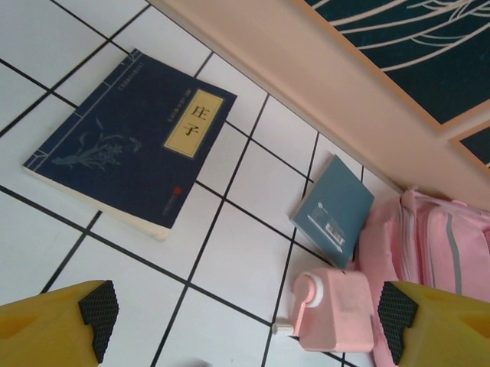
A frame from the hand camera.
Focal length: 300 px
- left/right shift for the blue book seen at (130, 141): left: 109 millimetres
- the teal notebook seen at (333, 210) offset left or right of the jaws: right: 117 millimetres
- remaining fingertip advance to the blue book seen at (130, 141): 204 millimetres
- jaw tips to the teal notebook seen at (333, 210) forward along the gripper's axis: 280 millimetres
